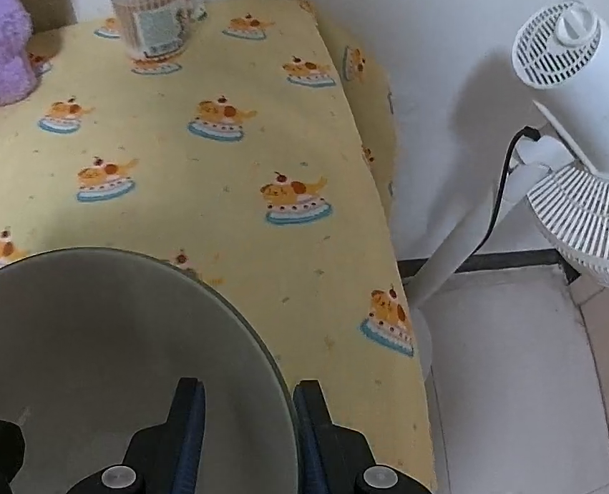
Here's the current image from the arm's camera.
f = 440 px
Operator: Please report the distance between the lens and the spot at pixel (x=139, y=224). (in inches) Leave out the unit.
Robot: 9.2
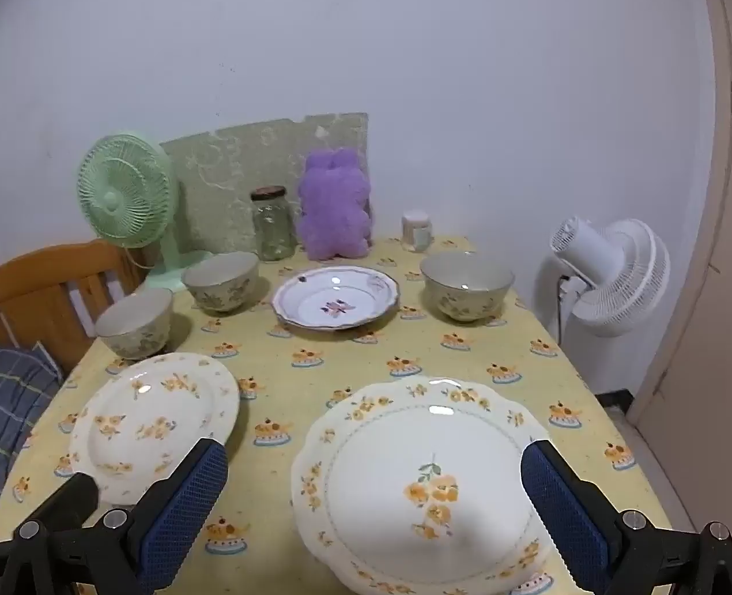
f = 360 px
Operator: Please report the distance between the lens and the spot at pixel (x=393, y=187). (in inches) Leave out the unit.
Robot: 29.0
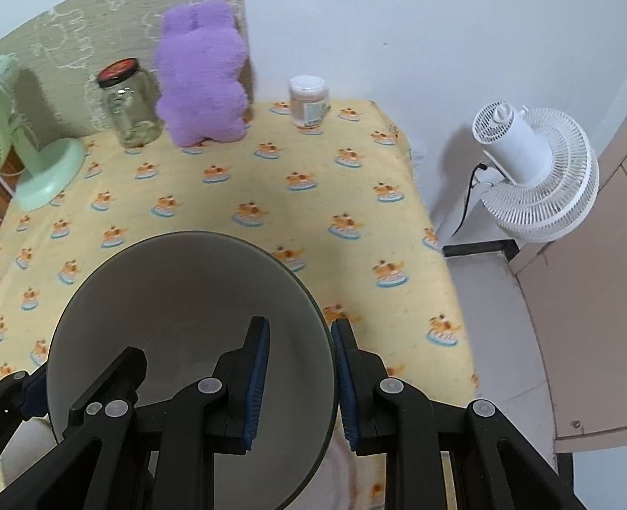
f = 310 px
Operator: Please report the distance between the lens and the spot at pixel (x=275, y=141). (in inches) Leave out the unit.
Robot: 17.0
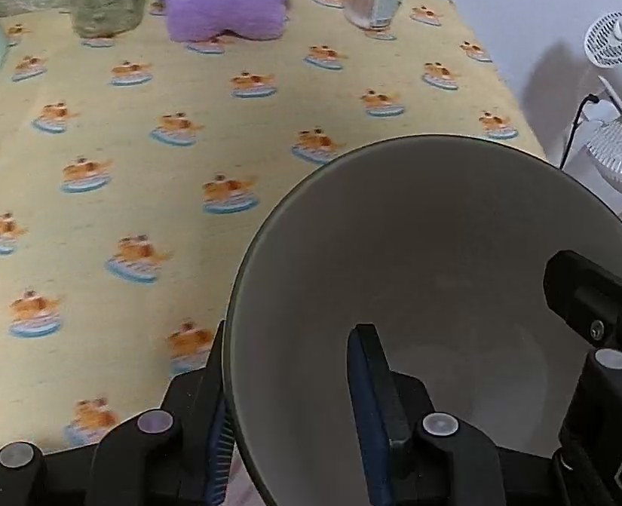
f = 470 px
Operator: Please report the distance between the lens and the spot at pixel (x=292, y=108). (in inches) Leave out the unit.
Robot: 15.0
